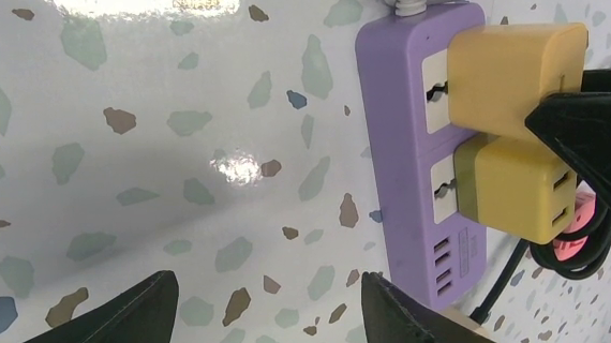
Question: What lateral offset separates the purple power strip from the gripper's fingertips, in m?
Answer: 0.089 to the right

